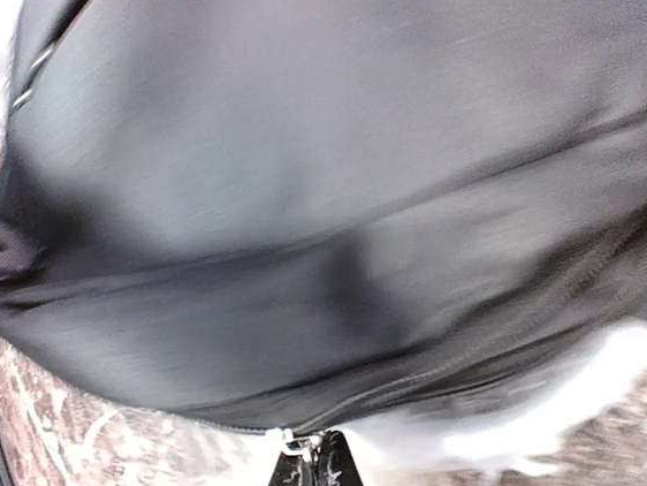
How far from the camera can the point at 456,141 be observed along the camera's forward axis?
0.308ft

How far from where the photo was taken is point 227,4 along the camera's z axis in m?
0.102

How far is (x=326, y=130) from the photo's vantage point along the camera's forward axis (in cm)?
10.1

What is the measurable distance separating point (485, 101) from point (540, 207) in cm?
3.1

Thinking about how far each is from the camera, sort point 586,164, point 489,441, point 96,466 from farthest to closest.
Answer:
point 96,466
point 489,441
point 586,164

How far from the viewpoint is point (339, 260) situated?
0.102m

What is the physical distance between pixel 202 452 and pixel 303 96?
0.146 m

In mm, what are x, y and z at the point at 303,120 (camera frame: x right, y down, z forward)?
(-5, -33, 101)

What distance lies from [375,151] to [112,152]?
7.8cm

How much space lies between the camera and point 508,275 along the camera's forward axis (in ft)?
0.309

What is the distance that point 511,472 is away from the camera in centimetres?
10.4

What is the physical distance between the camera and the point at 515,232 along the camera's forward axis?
3.65 inches

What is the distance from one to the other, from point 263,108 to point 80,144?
2.48 inches

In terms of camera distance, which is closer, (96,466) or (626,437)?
(626,437)

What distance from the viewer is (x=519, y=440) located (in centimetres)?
10.5

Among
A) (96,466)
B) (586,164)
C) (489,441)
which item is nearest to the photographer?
(586,164)

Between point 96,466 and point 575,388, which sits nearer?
point 575,388

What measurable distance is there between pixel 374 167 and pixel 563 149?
5.1cm

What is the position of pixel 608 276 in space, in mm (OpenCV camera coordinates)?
(76, 9, 86)

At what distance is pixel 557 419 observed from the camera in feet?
0.335

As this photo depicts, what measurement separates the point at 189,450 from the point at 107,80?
6.00 inches

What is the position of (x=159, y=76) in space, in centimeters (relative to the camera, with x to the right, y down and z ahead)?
(-5.0, -5.1, 10.6)
